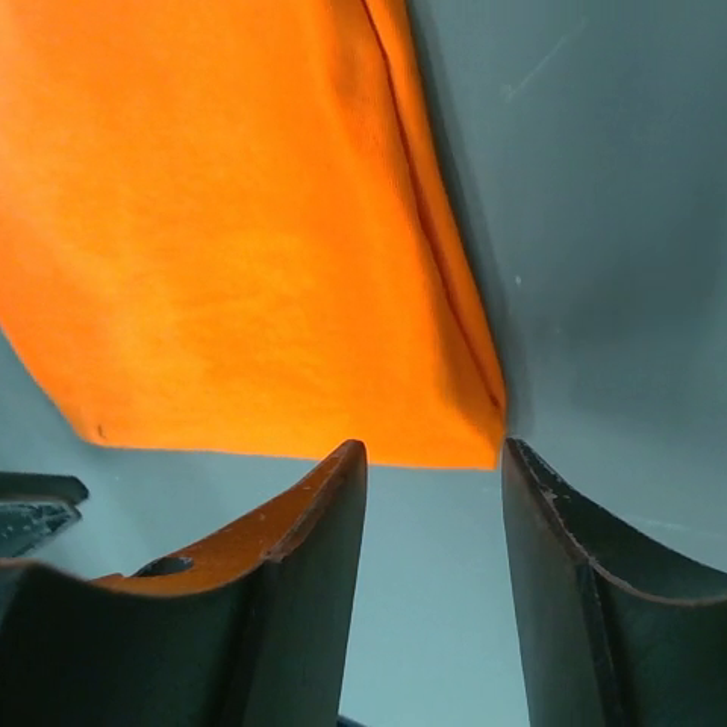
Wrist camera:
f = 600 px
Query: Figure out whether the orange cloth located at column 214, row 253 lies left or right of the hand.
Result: From what I can see, left.
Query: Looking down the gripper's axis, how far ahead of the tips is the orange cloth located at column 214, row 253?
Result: 6.4 cm forward.
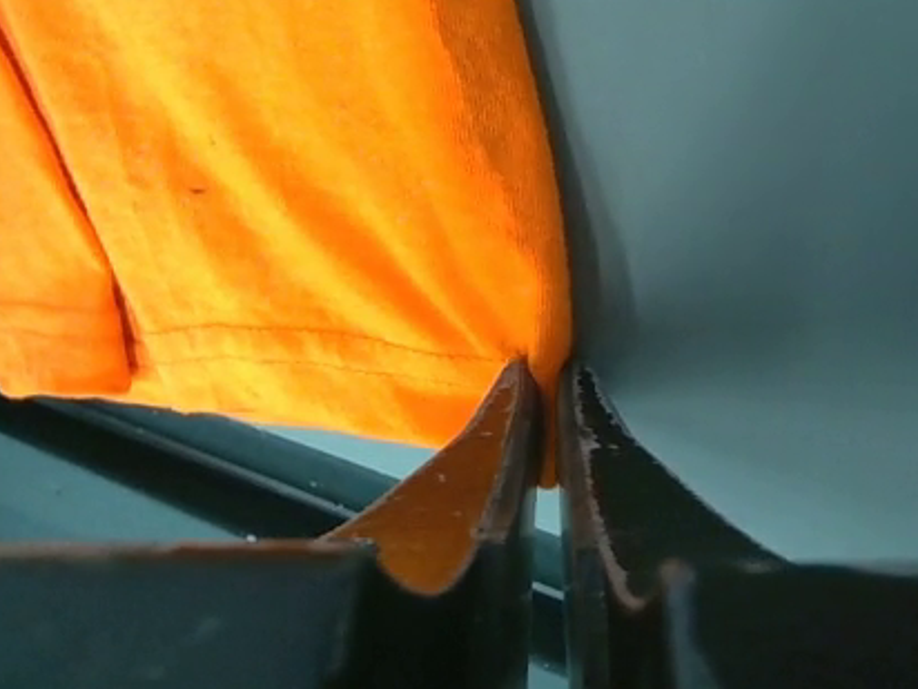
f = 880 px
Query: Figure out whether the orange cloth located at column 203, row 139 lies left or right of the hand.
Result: From what I can see, left.
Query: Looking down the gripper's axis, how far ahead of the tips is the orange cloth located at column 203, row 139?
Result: 3.7 cm forward.
